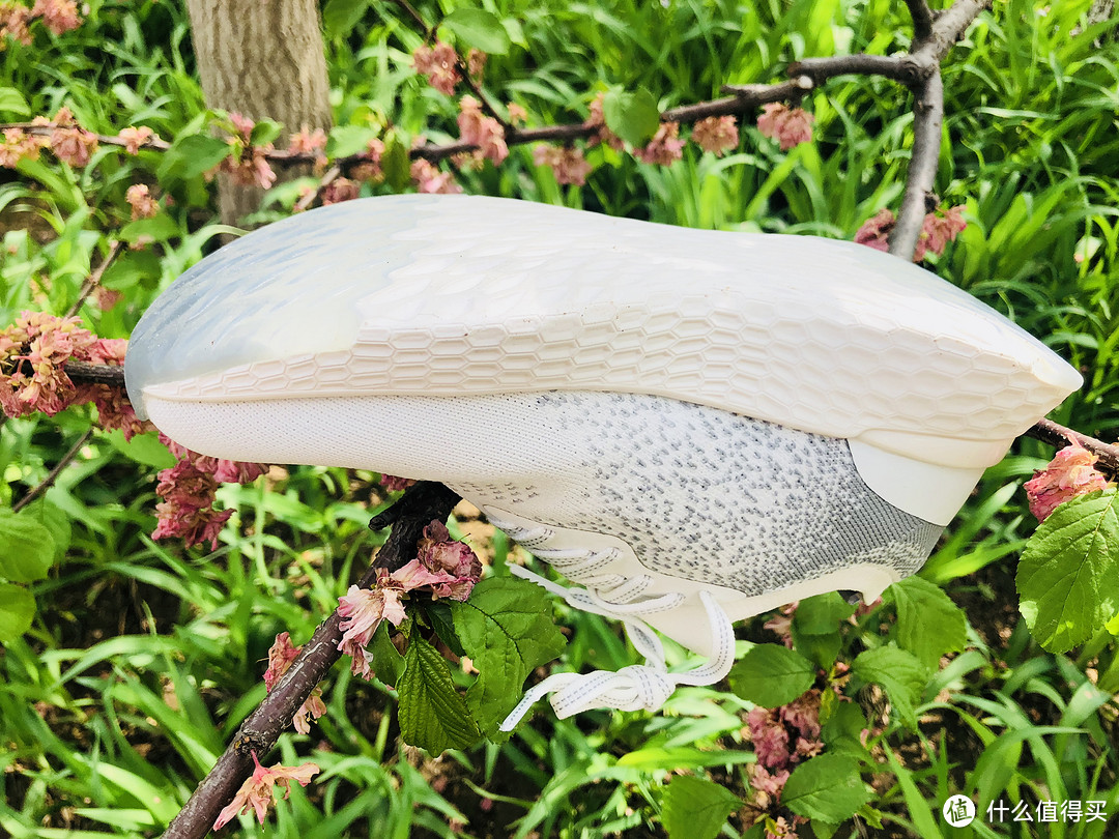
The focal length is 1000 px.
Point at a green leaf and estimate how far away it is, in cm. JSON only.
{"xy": [505, 642], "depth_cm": 31.2}
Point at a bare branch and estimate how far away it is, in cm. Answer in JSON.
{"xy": [921, 166], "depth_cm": 46.4}
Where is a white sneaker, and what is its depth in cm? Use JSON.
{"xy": [609, 396], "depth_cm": 29.7}
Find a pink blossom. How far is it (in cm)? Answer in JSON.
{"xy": [263, 788], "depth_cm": 28.9}
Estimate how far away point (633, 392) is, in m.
0.296
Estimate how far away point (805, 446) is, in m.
0.300
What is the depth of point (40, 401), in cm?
35.8
